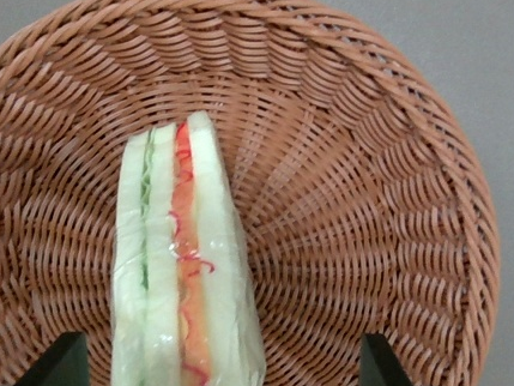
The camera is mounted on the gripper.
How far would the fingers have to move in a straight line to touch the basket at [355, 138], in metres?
0.142

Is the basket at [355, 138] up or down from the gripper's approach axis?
up

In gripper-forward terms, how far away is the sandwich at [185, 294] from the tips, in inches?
0.6

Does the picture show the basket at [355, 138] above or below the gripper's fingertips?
above

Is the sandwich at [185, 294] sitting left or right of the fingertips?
left

